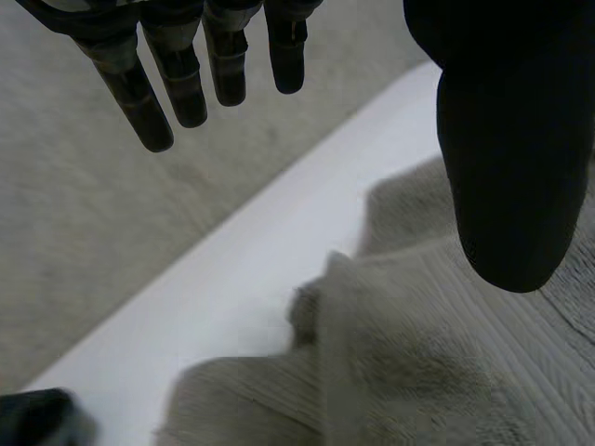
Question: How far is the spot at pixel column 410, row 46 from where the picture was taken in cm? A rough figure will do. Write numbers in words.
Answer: ninety centimetres

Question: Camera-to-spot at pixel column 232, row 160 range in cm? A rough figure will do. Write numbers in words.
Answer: sixty-four centimetres

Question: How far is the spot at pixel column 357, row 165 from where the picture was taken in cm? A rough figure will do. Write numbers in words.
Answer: fifty centimetres

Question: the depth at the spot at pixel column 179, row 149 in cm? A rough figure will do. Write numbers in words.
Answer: fifty-nine centimetres

